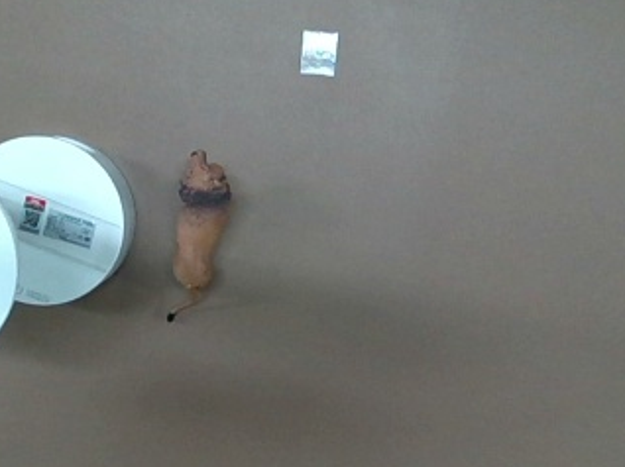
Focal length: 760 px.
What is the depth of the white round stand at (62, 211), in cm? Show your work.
True size ≈ 10.9 cm
Edges: (39, 137), (88, 290)
Apparent size = √((88 - 39)² + (290 - 137)²) = 161 px
Distance from the camera = focal length · true size / apparent size = 760 · 10.9 / 161 = 51.5 cm
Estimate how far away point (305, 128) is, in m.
0.540
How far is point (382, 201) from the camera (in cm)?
54.7
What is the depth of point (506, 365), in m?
0.564
